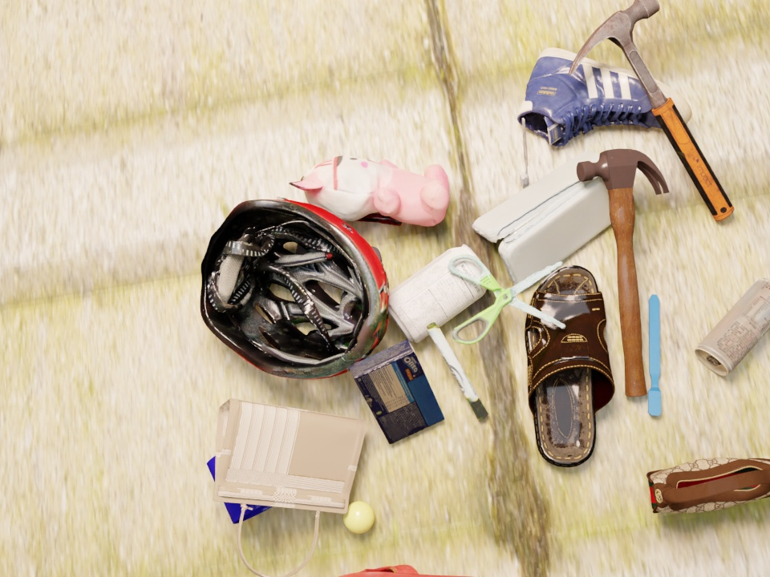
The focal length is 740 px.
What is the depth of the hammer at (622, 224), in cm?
96.2
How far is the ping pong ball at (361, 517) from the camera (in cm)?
94.4
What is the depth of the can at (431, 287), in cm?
99.0
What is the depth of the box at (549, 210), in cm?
102.4
